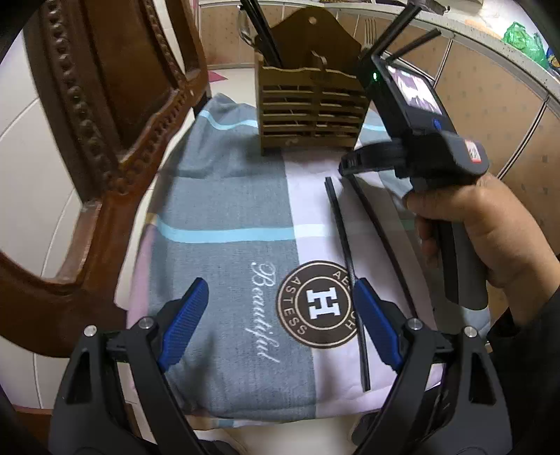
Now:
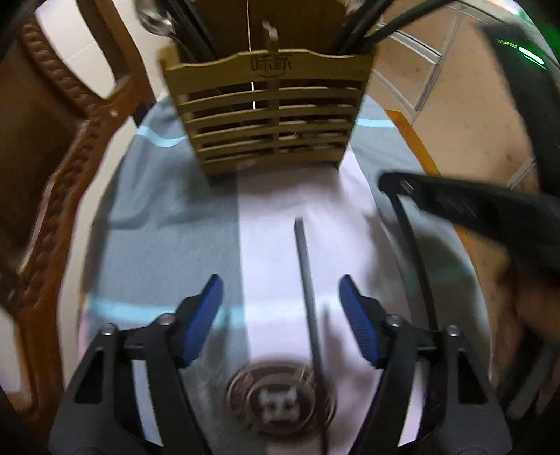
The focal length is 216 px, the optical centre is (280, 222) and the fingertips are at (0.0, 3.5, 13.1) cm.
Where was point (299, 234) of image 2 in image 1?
[329, 186]
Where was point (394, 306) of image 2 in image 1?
[397, 237]
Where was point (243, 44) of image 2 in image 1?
[298, 62]
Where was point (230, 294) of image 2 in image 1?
[282, 220]
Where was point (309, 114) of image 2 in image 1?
[337, 111]
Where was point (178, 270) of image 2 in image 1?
[239, 205]
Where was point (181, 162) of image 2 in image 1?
[238, 138]
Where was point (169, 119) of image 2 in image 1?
[223, 111]
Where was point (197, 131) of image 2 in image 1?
[264, 111]
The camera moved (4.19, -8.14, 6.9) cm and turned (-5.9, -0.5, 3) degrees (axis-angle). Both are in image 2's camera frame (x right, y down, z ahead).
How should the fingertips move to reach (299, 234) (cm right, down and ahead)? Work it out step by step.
Match in image 1: (329, 186)
Lens distortion: small
With the camera's turn undone = (329, 186) rotated by (5.9, 0.5, -3) degrees = (330, 160)
Parallax in y = 160 - 234 = -74 px
Pixels from centre = 160 - 222 = -62 px
Depth = (focal length × move down - pixels from centre × move ahead) / parallax = (216 × (-8.14) - (-62) × 6.9) / (-74) = (-1758.24 - (-427.8)) / (-74) = -1330.44 / (-74) = 18.0 cm
Right of the camera = (x - centre x) × depth / focal length = (299 - 280) × 18.0 / 216 = 1.6 cm
Down from the camera = (y - centre y) × depth / focal length = (234 - 222) × 18.0 / 216 = 1.0 cm
Offset = (right, down, depth) - fingertips = (1.6, 1.0, 18.0) - (0.0, 3.5, 13.1) = (1.6, -2.5, 4.9) cm
Between the fingers? no
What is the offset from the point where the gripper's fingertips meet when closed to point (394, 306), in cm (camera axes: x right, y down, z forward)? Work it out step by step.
Match in image 1: (397, 237)
Lens distortion: too large to triangulate
Depth by eye ≈ 14.8 cm
Right of the camera ≈ 9.3 cm
Down from the camera ≈ 6.8 cm
Offset = (right, down, depth) - fingertips = (9.3, 6.8, 14.8) - (0.0, 3.5, 13.1) = (9.3, 3.3, 1.7) cm
Between the fingers? no
